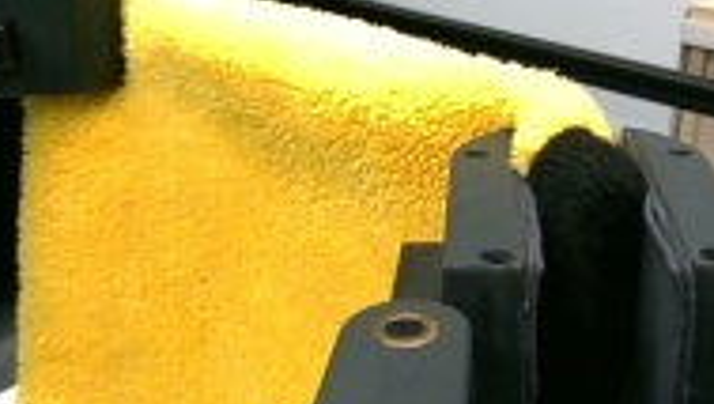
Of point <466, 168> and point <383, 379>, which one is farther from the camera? point <466, 168>
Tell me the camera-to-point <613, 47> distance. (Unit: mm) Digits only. 1343
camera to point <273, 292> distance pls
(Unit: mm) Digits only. 174
